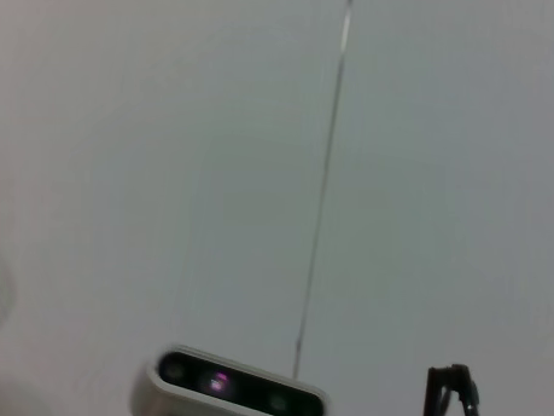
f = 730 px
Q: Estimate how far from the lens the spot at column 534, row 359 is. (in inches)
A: 23.9 inches.
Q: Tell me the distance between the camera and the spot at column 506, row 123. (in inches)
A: 24.9 inches.
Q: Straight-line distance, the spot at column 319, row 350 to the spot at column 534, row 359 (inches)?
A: 7.2 inches.
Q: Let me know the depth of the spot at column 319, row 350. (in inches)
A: 23.7 inches.
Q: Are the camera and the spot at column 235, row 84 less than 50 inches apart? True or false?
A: True.
